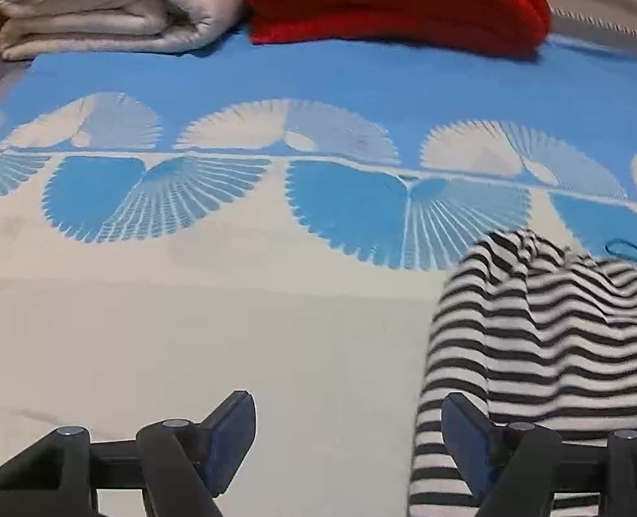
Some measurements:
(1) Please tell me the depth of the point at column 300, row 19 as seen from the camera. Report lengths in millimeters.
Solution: Estimated at 829 millimeters.
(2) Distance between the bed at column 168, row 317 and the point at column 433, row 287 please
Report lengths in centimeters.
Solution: Roughly 22.6 centimeters in a straight line.
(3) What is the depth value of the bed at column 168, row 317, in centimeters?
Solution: About 38.7 centimeters.
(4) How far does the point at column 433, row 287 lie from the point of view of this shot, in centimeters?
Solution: Close to 40.8 centimeters.
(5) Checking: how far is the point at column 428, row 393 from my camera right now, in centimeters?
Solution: The camera is 31.7 centimeters from the point at column 428, row 393.
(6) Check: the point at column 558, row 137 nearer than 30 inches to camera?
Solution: yep
